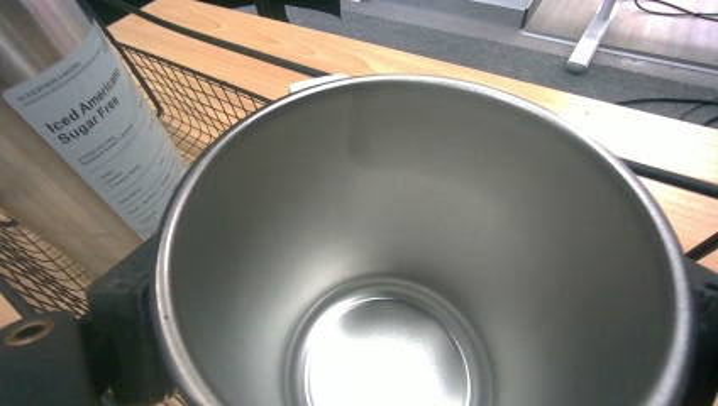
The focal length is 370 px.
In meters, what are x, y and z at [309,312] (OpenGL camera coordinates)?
(-0.016, -0.035, -0.118)

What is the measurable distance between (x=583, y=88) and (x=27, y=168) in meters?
1.48

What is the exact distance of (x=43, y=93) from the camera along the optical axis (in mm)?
142

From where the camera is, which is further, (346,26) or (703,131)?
(346,26)

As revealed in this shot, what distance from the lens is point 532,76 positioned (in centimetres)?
132.1

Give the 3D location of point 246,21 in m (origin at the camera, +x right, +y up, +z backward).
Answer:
(-0.135, 0.219, -0.441)

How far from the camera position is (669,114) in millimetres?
1177

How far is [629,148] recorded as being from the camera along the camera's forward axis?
269 mm

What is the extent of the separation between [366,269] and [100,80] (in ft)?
0.47

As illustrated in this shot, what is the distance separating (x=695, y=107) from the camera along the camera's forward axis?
3.899ft

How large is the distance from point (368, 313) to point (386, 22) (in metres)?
1.75

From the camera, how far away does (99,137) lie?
0.543 ft

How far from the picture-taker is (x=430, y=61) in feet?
1.16

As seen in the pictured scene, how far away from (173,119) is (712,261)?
410mm

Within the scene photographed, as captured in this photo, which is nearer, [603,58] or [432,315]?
[432,315]

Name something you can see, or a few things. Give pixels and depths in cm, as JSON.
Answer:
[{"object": "tumbler", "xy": [77, 127], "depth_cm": 15.6}, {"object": "steel cup", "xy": [407, 220], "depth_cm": 11.2}]

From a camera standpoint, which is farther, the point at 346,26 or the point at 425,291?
the point at 346,26

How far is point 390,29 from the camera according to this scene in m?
1.60
